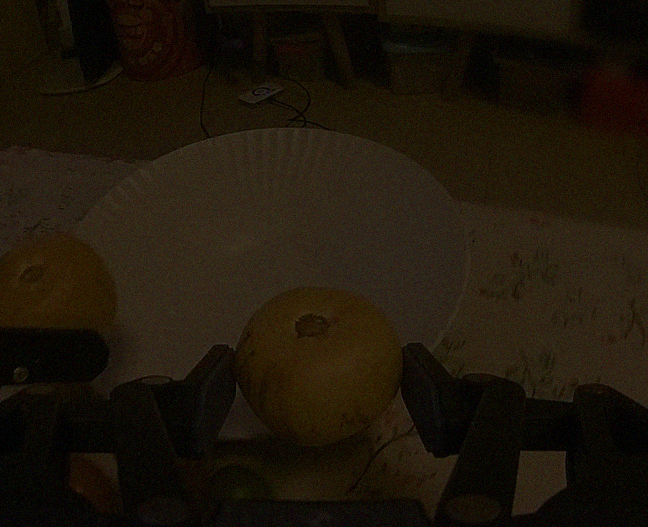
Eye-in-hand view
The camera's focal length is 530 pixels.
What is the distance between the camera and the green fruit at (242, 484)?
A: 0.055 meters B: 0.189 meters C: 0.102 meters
B
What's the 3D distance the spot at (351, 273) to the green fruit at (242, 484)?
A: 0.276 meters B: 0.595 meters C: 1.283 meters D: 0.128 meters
D
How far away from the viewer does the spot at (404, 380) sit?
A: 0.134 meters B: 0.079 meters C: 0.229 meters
A
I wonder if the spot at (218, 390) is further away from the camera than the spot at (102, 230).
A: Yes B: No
B
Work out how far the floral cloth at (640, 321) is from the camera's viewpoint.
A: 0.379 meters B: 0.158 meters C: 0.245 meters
C
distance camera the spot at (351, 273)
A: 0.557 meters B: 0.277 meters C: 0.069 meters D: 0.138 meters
B
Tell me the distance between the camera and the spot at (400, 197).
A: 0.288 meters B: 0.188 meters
A
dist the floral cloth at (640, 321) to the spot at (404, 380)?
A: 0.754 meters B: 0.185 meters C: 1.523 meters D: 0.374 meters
B
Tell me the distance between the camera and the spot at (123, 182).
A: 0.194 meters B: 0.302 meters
B
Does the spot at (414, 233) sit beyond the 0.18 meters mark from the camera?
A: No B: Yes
B
